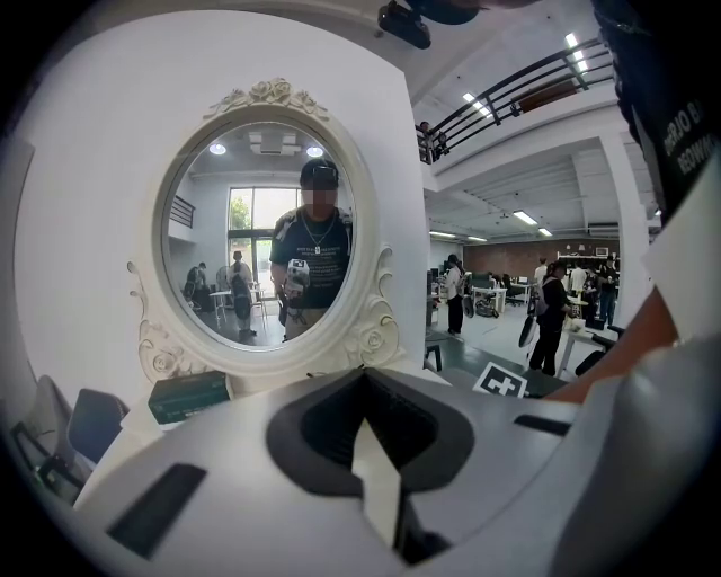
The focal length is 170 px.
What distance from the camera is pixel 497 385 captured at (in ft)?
0.552

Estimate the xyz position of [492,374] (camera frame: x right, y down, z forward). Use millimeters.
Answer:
(181, 119, 183)

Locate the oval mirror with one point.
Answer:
[264, 225]

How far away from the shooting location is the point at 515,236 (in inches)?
156.81

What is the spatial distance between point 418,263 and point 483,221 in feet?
15.846

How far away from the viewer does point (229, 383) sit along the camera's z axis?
28.6cm

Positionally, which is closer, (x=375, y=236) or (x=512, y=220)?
(x=375, y=236)

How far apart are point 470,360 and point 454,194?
2.790 m

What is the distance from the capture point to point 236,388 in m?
0.307

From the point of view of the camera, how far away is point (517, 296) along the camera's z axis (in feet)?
14.523

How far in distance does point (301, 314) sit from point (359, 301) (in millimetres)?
140

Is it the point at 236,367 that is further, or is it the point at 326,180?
the point at 326,180

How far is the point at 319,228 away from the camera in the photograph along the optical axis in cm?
37.3

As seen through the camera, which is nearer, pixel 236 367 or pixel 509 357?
pixel 236 367

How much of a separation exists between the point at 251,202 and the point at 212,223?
101mm

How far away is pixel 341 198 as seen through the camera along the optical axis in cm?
37.4

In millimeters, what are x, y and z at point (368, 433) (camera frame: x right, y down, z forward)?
(18, 333, 318)

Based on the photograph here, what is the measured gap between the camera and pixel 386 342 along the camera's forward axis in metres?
0.440
